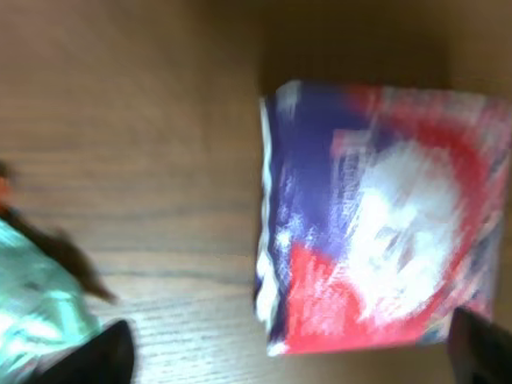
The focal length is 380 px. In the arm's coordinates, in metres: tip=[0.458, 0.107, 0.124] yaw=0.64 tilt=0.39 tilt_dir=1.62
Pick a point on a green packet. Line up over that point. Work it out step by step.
Green packet: at (14, 318)
Where the gripper would land: (233, 243)
Offset right in the image ≈ -0.100 m
Offset up in the image ≈ -0.022 m
Image right, in the arm's axes = (cos(yaw), sin(yaw)) = (cos(0.64), sin(0.64)) = (0.802, 0.597)
Image up, in the arm's axes = (-sin(yaw), cos(yaw)) = (-0.597, 0.802)
Move = offset right · image right + offset up · image up = -0.100 · (0.802, 0.597) + (-0.022) · (-0.597, 0.802) = (-0.067, -0.077) m
Goal = tip + move = (0.458, 0.107) + (-0.067, -0.077) = (0.391, 0.030) m
Distance to move = √((-0.067)² + (-0.077)²) = 0.102 m
Lined up before the move (within 0.02 m)? 0.102 ≥ 0.02, so no
